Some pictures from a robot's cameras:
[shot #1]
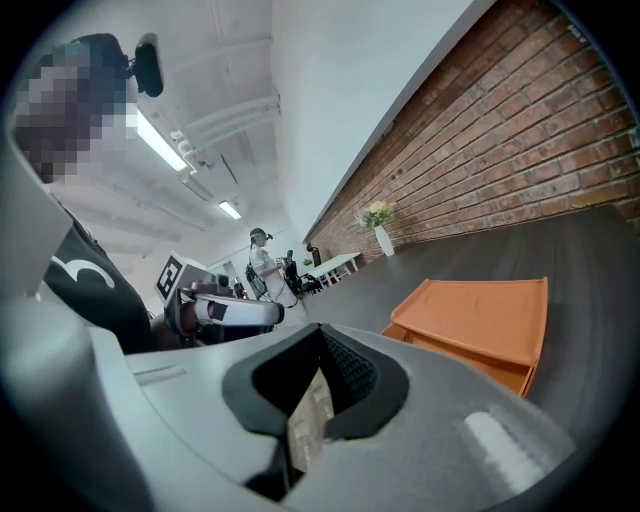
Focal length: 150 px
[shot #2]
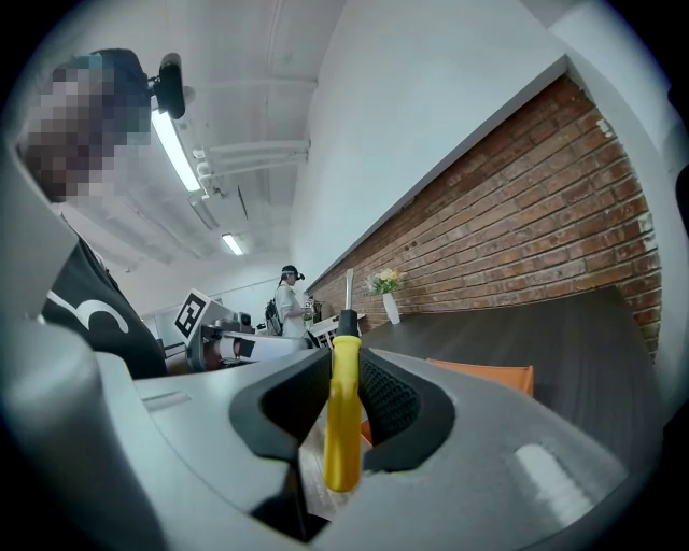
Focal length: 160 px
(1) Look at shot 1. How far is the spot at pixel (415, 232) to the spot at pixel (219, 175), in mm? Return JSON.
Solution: {"answer_mm": 2804}
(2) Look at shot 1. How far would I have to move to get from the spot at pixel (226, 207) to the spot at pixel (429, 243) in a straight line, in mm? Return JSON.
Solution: {"answer_mm": 3866}
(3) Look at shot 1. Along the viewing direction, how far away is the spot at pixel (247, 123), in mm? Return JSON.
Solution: {"answer_mm": 1389}
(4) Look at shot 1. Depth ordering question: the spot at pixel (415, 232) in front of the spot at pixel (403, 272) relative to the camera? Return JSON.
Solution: {"answer": false}
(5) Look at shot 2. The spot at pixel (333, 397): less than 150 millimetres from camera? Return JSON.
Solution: {"answer": true}
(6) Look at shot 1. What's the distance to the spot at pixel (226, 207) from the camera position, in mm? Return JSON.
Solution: {"answer_mm": 3155}
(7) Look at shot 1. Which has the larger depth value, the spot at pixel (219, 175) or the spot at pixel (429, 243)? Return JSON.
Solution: {"answer": "spot at pixel (219, 175)"}
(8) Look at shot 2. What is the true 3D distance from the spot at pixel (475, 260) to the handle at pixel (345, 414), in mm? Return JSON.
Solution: {"answer_mm": 827}
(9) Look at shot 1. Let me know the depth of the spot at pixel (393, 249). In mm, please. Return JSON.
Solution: {"answer_mm": 1037}
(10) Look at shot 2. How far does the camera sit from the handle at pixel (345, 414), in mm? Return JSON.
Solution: {"answer_mm": 91}
